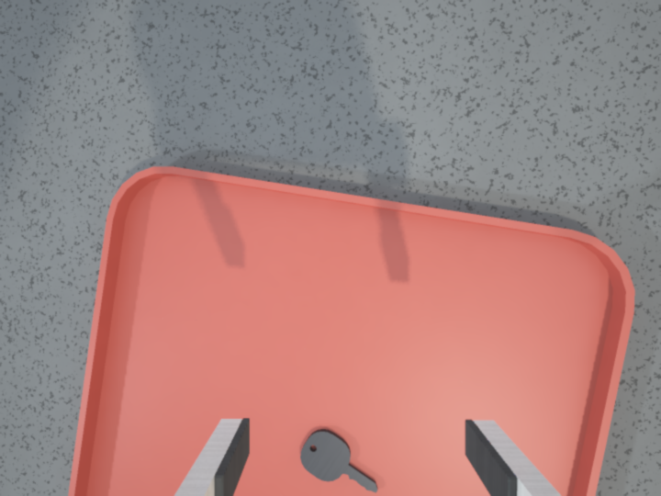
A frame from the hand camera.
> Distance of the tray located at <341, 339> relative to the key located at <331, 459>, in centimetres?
6.9
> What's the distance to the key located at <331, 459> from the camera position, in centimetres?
22.9
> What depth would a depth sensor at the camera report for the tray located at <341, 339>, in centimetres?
22.9
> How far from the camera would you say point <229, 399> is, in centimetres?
24.0
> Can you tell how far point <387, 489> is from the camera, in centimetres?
22.9
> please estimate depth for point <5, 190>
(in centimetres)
25.9
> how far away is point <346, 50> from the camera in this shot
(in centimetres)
22.7
